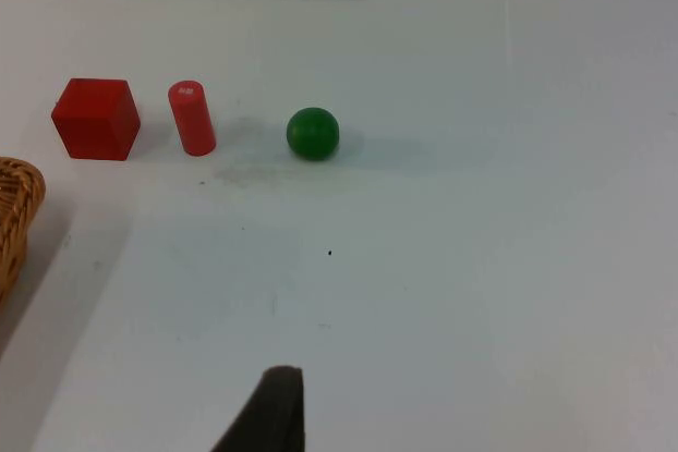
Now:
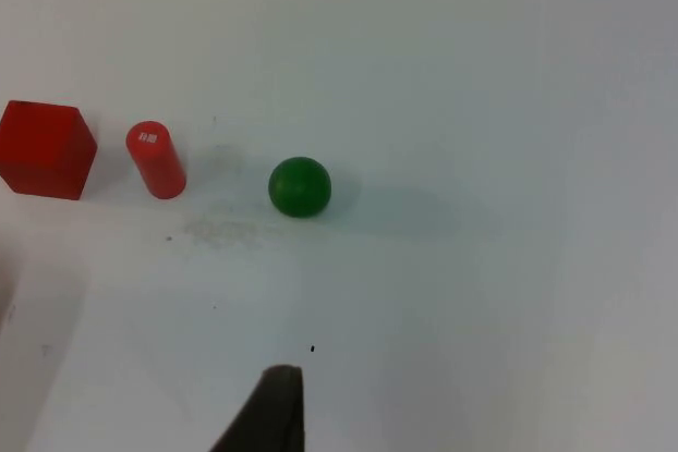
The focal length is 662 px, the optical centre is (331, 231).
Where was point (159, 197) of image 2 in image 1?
[193, 154]
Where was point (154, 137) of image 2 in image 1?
[191, 90]
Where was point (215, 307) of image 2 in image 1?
[243, 229]
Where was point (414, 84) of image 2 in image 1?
[405, 68]
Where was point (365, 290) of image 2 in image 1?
[373, 210]
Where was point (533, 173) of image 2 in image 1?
[512, 121]
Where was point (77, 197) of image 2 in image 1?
[124, 159]
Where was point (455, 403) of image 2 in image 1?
[457, 285]
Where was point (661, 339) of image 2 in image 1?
[636, 229]
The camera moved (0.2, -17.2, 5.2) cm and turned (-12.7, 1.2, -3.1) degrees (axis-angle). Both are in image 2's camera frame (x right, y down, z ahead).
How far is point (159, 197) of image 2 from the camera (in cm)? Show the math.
Match in image 1: (193, 154)
Lens distortion: small
With the camera's turn undone = (193, 154) rotated by (12.7, -1.2, 3.1) degrees = (179, -10)
Parallax in y = -10 − 197 = -207 px
Pixels from centre = -10 − 231 = -241 px
Depth = (focal length × move down − pixels from centre × move ahead) ÷ parallax = (662 × (-17.2) − (-241) × 5.2) ÷ (-207) = (-11386.4 − (-1253.2)) ÷ (-207) = -10133.2 ÷ (-207) = 49.0 cm
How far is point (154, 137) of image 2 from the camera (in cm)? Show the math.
Match in image 1: (191, 90)
Lens distortion: small
With the camera's turn undone = (191, 90) rotated by (12.7, -1.2, 3.1) degrees = (178, -84)
Parallax in y = -84 − 137 = -221 px
Pixels from centre = -84 − 231 = -315 px
Depth = (focal length × move down − pixels from centre × move ahead) ÷ parallax = (662 × (-17.2) − (-315) × 5.2) ÷ (-221) = (-11386.4 − (-1638)) ÷ (-221) = -9748.4 ÷ (-221) = 44.1 cm
